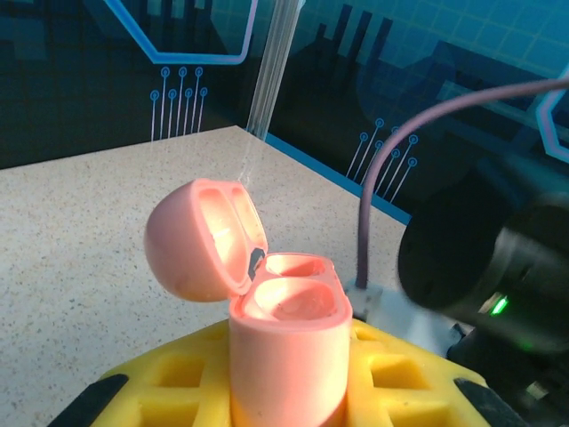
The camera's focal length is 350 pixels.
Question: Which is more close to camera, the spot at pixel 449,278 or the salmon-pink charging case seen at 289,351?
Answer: salmon-pink charging case seen at 289,351

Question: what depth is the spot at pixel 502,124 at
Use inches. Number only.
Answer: 21.8

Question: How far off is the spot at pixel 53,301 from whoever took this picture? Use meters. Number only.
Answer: 0.329

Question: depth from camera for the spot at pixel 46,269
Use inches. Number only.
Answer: 14.0

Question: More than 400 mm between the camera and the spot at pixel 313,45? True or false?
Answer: true

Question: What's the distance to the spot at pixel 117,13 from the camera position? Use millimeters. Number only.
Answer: 477

